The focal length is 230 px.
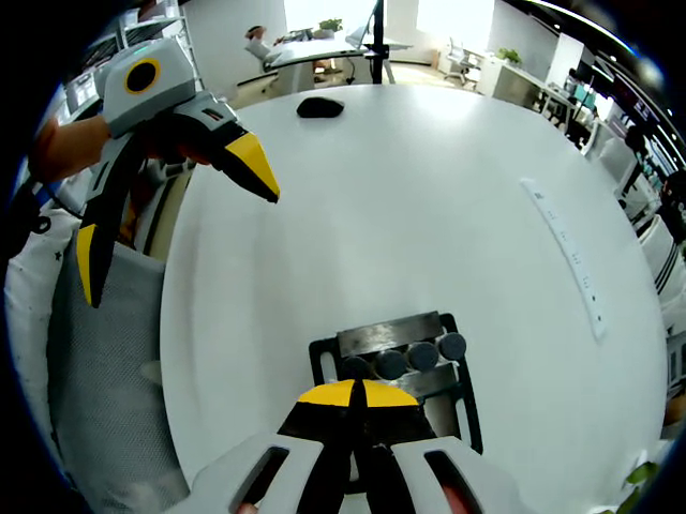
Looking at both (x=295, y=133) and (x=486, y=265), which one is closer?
(x=486, y=265)

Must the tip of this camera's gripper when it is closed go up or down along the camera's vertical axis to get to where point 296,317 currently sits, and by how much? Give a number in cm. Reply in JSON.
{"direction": "up", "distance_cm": 2.0}

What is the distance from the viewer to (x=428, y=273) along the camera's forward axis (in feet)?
0.74

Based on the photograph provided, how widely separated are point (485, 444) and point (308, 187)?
36.5cm

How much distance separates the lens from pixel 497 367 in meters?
0.18

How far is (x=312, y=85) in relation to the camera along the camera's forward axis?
69.67 inches

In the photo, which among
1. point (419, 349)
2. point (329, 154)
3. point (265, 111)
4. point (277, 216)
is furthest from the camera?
point (265, 111)

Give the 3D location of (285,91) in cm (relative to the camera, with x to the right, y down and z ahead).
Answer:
(-78.8, -212.2, 191.8)

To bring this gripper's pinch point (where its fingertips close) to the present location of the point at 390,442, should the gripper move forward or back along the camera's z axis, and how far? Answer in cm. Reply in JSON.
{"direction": "back", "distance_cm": 6.9}

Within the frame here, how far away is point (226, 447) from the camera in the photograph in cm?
15.0

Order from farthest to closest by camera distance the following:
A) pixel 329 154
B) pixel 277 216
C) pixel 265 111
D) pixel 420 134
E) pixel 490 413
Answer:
1. pixel 265 111
2. pixel 420 134
3. pixel 329 154
4. pixel 277 216
5. pixel 490 413

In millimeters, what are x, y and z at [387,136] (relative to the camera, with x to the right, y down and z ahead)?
(58, -235, 334)

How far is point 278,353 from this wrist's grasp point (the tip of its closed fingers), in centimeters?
10.2

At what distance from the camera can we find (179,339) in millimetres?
196

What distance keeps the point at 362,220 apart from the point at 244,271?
0.14 meters

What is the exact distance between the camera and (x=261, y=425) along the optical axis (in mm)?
164

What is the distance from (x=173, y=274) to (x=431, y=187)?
14.42 inches

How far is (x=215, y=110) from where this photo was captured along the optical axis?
4.35 inches

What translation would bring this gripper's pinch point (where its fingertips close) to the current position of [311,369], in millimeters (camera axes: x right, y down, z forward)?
(-42, 24, 63)

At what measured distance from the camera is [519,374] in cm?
17.7

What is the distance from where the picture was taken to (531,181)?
11.89 inches

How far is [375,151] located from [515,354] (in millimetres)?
333

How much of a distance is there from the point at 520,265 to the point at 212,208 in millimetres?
424

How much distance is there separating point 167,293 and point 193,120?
8.66 inches

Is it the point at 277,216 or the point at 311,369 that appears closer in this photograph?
the point at 311,369

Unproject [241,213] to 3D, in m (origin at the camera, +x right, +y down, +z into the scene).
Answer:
(-0.147, -0.080, 0.266)

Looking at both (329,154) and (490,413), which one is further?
(329,154)
